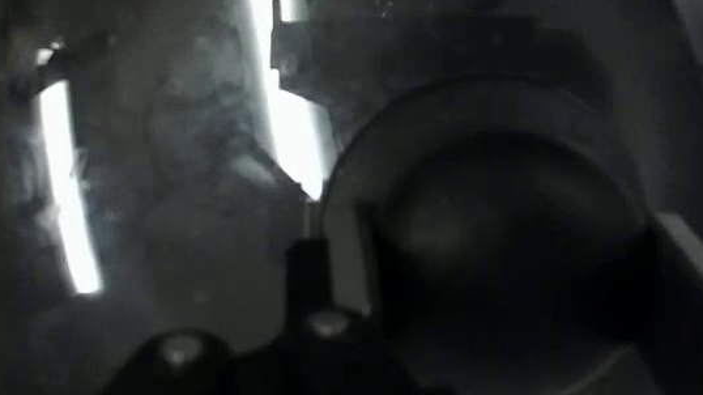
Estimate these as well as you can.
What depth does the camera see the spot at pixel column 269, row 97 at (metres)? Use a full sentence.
In this image, the depth of the spot at pixel column 269, row 97 is roughly 0.205 m.
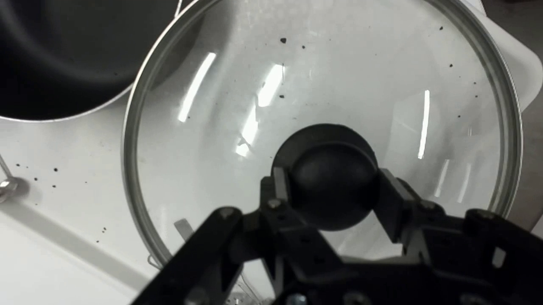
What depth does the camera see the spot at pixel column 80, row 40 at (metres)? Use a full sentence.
In this image, the depth of the spot at pixel column 80, row 40 is roughly 0.318 m.
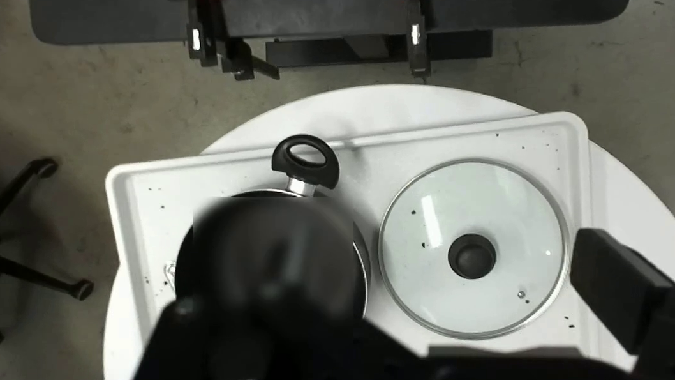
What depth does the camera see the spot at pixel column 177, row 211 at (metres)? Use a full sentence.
In this image, the depth of the spot at pixel column 177, row 211 is roughly 0.696 m.
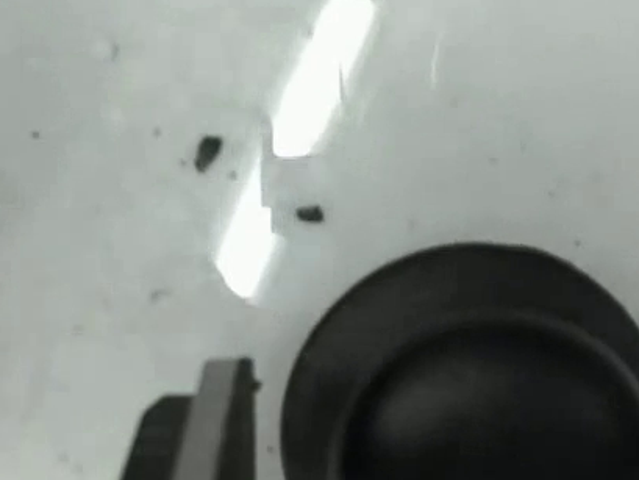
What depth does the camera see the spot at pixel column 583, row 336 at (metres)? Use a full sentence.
In this image, the depth of the spot at pixel column 583, row 336 is roughly 0.167 m.
